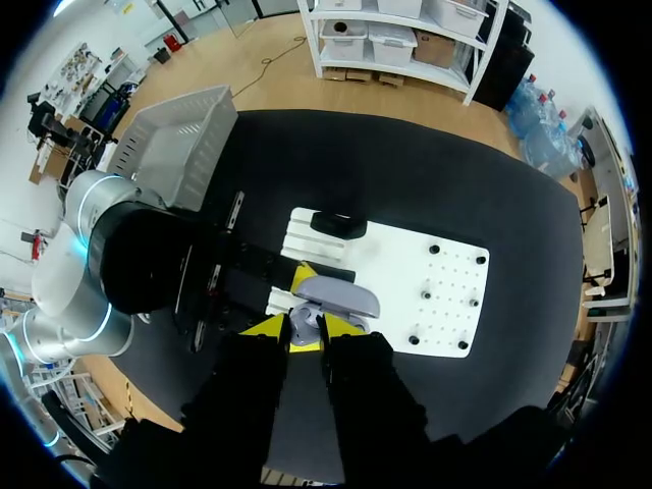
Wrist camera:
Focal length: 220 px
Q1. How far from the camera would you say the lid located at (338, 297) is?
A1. About 11.4 centimeters.

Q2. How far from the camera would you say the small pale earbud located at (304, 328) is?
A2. About 11.2 centimeters.

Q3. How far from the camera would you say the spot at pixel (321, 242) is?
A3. About 28.0 centimeters.

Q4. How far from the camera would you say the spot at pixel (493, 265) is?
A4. About 23.5 centimeters.

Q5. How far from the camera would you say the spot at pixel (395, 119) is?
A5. About 31.0 centimeters.

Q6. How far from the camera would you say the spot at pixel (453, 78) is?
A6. About 96.6 centimeters.

